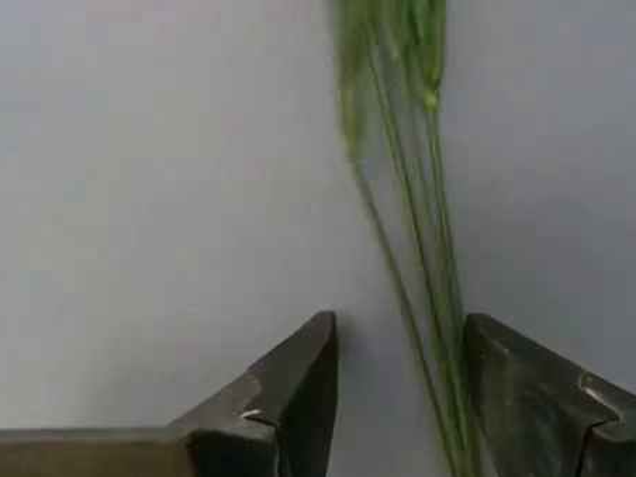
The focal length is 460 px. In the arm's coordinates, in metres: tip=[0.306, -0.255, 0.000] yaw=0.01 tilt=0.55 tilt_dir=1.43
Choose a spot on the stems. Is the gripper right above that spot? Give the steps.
Stems: at (443, 422)
Spot straight below the gripper: (398, 337)
Offset right in the picture ≈ 0.012 m
Offset up in the picture ≈ -0.021 m
Picture right, in the arm's axes = (cos(yaw), sin(yaw)) = (cos(0.01), sin(0.01)) = (1.000, 0.010)
Picture up, in the arm's axes = (-sin(yaw), cos(yaw)) = (-0.010, 1.000)
Move = offset right × picture right + offset up × picture up = 0.012 × (1.000, 0.010) + (-0.021) × (-0.010, 1.000) = (0.012, -0.021) m
New position = tip + move = (0.306, -0.255) + (0.012, -0.021) = (0.318, -0.276) m
Distance to move = √(0.012² + (-0.021)²) = 0.024 m
Lined up (within 0.02 m)? 0.024 ≥ 0.02, so no
